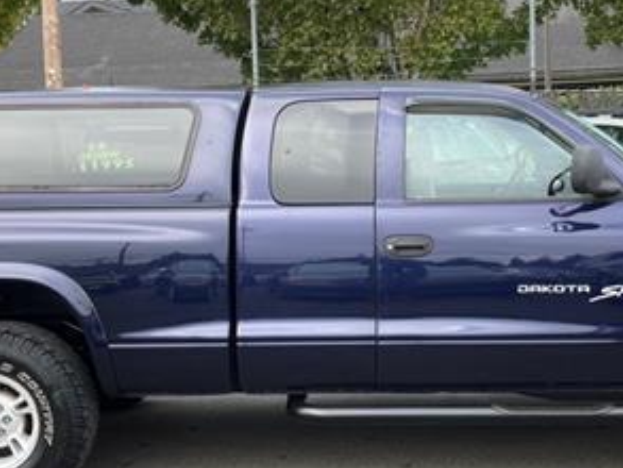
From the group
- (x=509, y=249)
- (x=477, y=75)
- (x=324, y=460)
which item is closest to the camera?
(x=509, y=249)

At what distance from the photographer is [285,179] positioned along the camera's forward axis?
438cm

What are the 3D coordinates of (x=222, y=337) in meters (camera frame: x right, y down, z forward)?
(-0.36, 0.42, 4.30)

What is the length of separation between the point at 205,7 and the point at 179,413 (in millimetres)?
10772

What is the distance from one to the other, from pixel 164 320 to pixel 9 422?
2.62ft

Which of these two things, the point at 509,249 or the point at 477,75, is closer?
the point at 509,249

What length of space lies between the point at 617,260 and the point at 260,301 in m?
1.44

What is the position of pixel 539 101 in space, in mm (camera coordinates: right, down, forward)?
(990, -578, 4541)

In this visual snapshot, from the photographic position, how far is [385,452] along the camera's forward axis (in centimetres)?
506

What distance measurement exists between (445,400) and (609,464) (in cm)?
94

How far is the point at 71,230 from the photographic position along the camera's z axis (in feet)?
14.2

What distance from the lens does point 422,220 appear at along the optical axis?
167 inches

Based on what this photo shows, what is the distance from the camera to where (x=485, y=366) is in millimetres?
4260

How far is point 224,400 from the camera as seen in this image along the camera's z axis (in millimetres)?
6048

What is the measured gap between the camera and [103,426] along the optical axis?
568 cm

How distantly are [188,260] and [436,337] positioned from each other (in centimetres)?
105

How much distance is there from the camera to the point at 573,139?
436 centimetres

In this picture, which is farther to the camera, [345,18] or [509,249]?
[345,18]

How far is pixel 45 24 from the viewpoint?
12.2 meters

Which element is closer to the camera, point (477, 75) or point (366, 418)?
point (366, 418)

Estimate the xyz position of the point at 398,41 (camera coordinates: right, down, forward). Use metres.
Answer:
(1.29, -2.85, 15.52)

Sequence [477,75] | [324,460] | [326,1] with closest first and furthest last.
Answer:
[324,460] < [326,1] < [477,75]

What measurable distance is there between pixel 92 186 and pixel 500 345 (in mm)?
1818
